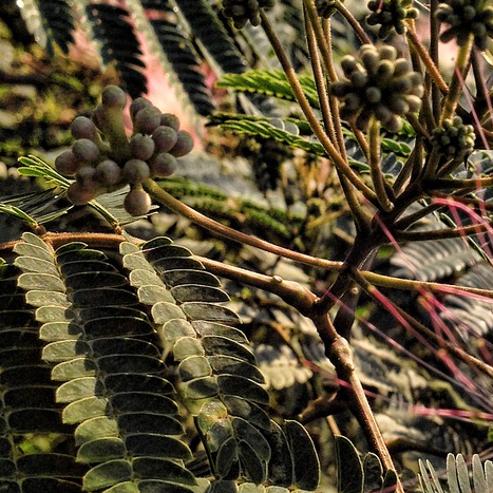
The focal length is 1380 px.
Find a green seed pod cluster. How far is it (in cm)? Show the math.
Position in the image: (121, 150)
Edge pixels: (61, 174), (178, 122)
Size in pixels = √((178 − 61)² + (174 − 122)²) = 128 px
Physical size ≈ 1.3 cm
Distance from the camera = focal length × physical size ÷ size in pixels = 1380 × 1.3 ÷ 128 = 14.0 cm
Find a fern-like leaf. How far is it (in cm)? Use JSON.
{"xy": [119, 418], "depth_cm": 13.1}
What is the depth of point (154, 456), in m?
0.129
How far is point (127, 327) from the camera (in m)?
0.140
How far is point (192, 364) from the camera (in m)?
0.136
